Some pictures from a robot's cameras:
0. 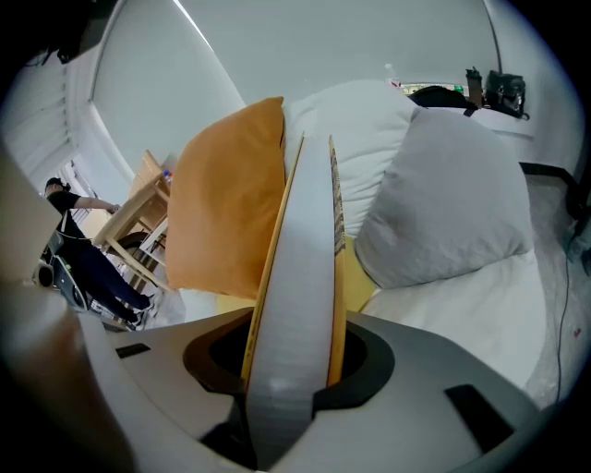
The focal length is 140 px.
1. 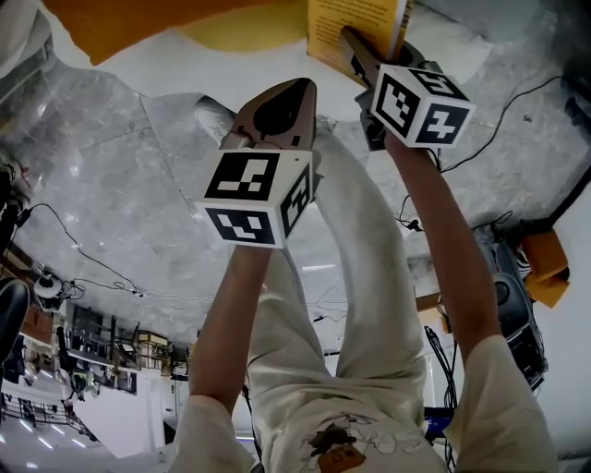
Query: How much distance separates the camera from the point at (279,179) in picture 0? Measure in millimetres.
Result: 277 mm
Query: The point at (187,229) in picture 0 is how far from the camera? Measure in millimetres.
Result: 247 mm
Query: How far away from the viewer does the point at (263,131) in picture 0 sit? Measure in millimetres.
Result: 275 mm
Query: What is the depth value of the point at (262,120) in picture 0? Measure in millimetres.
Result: 278 mm
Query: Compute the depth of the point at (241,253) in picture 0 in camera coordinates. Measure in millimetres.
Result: 223 mm
